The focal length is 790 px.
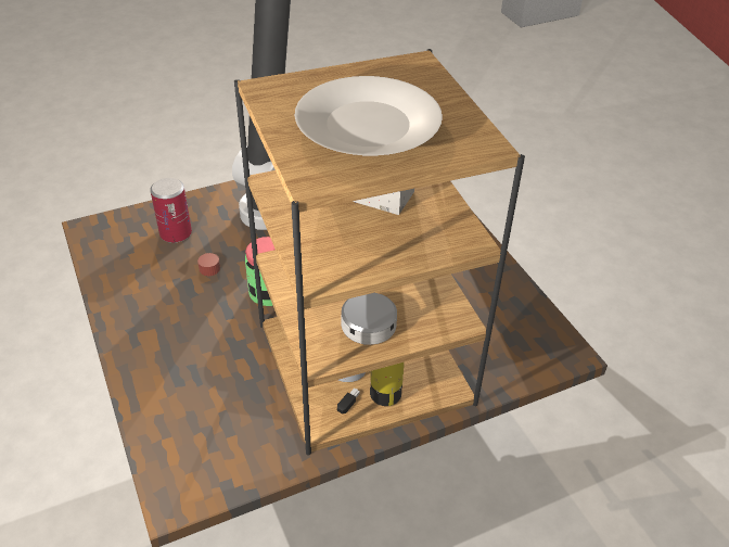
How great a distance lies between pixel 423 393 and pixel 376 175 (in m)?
0.502

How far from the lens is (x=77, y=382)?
2181mm

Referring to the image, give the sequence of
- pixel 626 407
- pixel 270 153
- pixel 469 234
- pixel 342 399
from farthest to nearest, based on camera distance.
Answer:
1. pixel 626 407
2. pixel 342 399
3. pixel 469 234
4. pixel 270 153

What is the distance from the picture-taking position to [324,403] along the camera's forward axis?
1.307 meters

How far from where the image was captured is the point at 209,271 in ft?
5.048

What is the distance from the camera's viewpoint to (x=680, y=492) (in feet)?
6.440

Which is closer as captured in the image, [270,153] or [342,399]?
[270,153]

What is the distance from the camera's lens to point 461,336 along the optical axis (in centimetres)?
120.0

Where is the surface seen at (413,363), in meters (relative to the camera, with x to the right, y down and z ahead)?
(0.086, 0.156, 1.374)

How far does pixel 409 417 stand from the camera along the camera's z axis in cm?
128.9

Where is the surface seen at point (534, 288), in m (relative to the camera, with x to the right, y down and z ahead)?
(0.332, 0.029, 1.538)

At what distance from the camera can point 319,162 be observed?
0.967m

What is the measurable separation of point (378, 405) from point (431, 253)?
33.3 cm

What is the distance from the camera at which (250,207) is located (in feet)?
4.117

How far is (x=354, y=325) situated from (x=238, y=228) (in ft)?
1.880

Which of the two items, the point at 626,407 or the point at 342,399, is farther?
the point at 626,407

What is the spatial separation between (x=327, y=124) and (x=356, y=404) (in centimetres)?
50.2

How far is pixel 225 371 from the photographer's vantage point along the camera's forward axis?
4.500 feet

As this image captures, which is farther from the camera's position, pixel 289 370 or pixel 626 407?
pixel 626 407

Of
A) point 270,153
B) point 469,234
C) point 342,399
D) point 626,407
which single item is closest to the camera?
point 270,153

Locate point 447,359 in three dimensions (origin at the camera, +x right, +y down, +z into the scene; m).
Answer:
(0.146, 0.151, 1.380)

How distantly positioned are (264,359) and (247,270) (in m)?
0.170

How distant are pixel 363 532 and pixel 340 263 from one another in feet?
3.326
